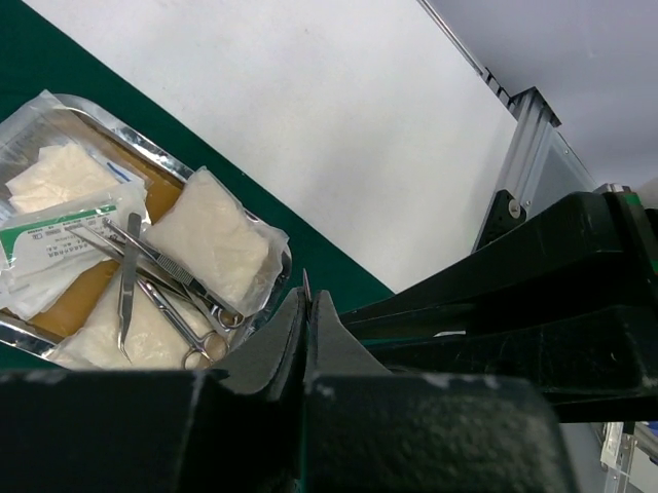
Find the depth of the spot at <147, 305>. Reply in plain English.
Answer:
Measured from the camera, the spot at <147, 305> is 33.7cm away.
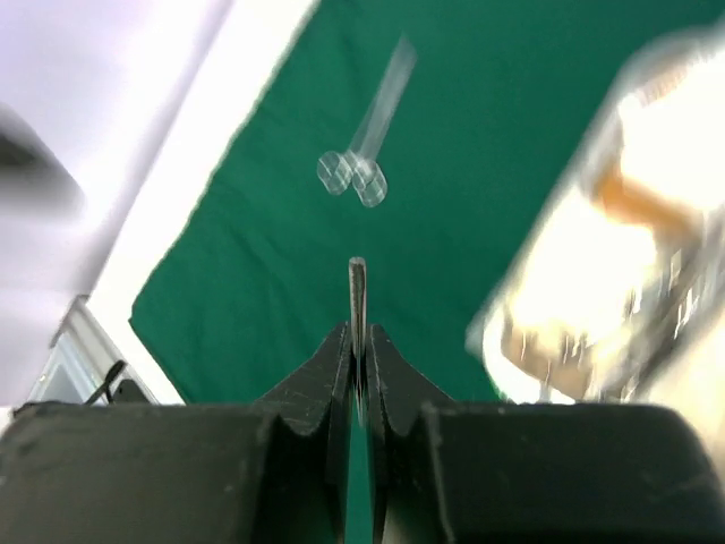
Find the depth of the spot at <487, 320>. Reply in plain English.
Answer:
Measured from the camera, the spot at <487, 320> is 31.0cm away.
